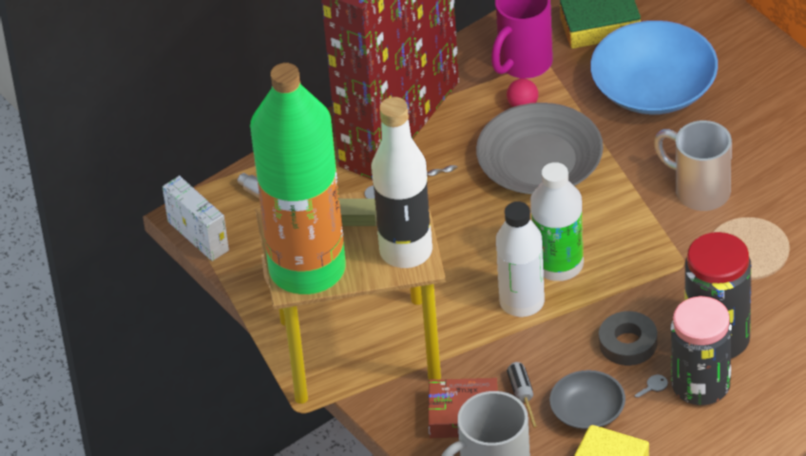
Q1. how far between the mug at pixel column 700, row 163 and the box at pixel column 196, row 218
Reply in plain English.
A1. Straight line: 0.61 m.

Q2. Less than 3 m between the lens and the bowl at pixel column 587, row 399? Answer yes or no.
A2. no

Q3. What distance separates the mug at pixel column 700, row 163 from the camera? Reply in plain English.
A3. I'd estimate 4.42 m.

